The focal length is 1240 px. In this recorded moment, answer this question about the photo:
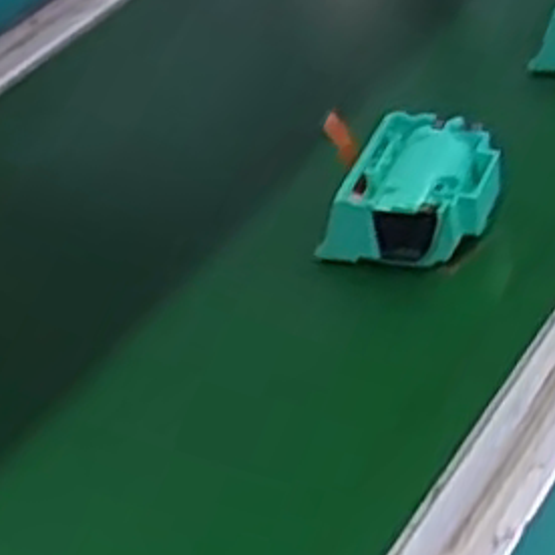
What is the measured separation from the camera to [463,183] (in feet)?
1.86

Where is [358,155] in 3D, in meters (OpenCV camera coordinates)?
(0.039, -0.058, 0.588)

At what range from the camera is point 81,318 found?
712 millimetres

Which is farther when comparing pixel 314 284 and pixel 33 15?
pixel 33 15

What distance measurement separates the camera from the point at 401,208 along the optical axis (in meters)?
0.56

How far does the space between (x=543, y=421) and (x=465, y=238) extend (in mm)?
110

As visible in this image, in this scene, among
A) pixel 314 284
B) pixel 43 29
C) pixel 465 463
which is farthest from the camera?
pixel 43 29

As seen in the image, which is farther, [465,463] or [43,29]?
[43,29]

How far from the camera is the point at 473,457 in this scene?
0.48 meters

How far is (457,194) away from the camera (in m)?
0.56

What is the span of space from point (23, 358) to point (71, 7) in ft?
0.85

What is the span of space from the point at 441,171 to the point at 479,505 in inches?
6.83

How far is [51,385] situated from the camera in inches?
28.67

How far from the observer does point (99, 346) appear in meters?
0.71

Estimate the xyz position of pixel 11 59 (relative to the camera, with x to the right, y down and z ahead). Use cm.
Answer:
(-17.2, -14.1, 80.4)

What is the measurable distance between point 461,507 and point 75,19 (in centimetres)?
49.5

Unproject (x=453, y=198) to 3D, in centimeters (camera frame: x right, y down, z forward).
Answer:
(7.9, -3.6, 55.5)

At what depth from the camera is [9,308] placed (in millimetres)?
701

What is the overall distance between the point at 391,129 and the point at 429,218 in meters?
0.07

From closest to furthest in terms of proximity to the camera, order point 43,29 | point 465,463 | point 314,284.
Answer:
point 465,463
point 314,284
point 43,29

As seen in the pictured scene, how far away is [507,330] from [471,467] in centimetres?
16.5

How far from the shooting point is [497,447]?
0.48m
